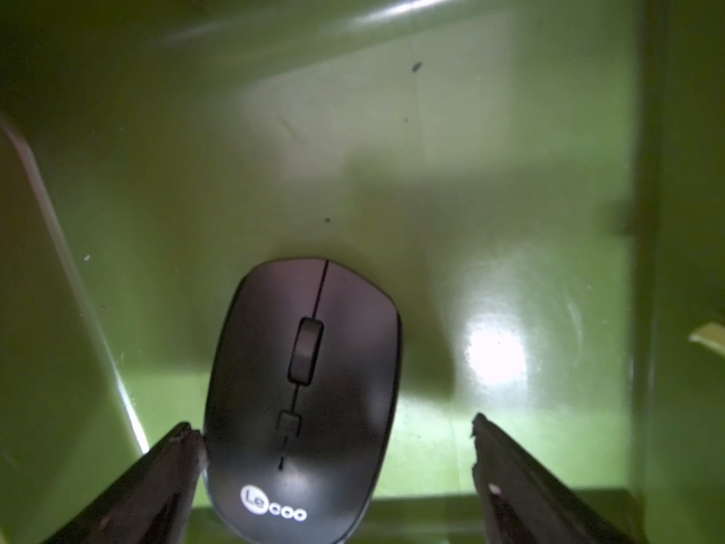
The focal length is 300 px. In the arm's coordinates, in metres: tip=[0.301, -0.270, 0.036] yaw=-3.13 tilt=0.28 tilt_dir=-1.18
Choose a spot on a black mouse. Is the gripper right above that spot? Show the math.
Black mouse: pixel (302, 391)
Going straight down, the gripper lands at: (332, 435)
Offset right in the image ≈ -0.010 m
Offset up in the image ≈ 0.013 m
Image right, in the arm's axes = (cos(yaw), sin(yaw)) = (cos(-3.13), sin(-3.13)) = (-1.000, -0.012)
Image up, in the arm's axes = (-sin(yaw), cos(yaw)) = (0.012, -1.000)
Move = offset right × image right + offset up × image up = -0.010 × (-1.000, -0.012) + 0.013 × (0.012, -1.000) = (0.010, -0.013) m
Goal = tip + move = (0.301, -0.270) + (0.010, -0.013) = (0.311, -0.283) m
Distance to move = √(0.010² + (-0.013)²) = 0.016 m
Lined up (within 0.02 m)? 0.016 < 0.02, so yes
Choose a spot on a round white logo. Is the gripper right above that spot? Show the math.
Round white logo: pixel (254, 497)
Going straight down, the gripper lands at: (332, 435)
Offset right in the image ≈ -0.026 m
Offset up in the image ≈ -0.024 m
Image right, in the arm's axes = (cos(yaw), sin(yaw)) = (cos(-3.13), sin(-3.13)) = (-1.000, -0.012)
Image up, in the arm's axes = (-sin(yaw), cos(yaw)) = (0.012, -1.000)
Move = offset right × image right + offset up × image up = -0.026 × (-1.000, -0.012) + (-0.024) × (0.012, -1.000) = (0.026, 0.024) m
Goal = tip + move = (0.301, -0.270) + (0.026, 0.024) = (0.327, -0.246) m
Distance to move = √(0.026² + 0.024²) = 0.035 m
Lined up (within 0.02 m)? 0.035 ≥ 0.02, so no
